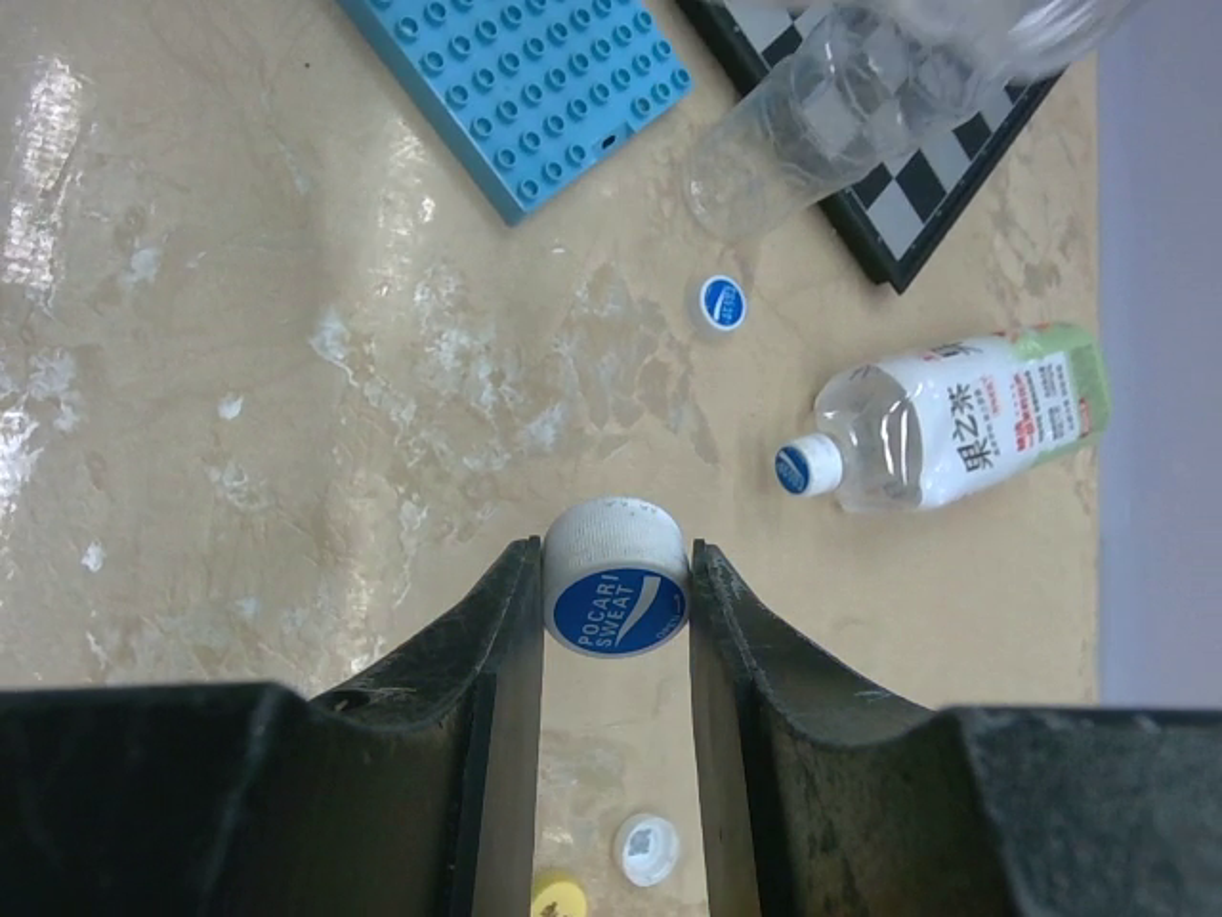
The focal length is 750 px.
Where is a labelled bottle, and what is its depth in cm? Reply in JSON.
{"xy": [927, 428], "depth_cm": 37.4}
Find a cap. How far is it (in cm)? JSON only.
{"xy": [808, 463], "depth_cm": 36.3}
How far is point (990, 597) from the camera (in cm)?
50.0
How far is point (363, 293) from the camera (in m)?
0.313
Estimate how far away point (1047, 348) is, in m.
0.423
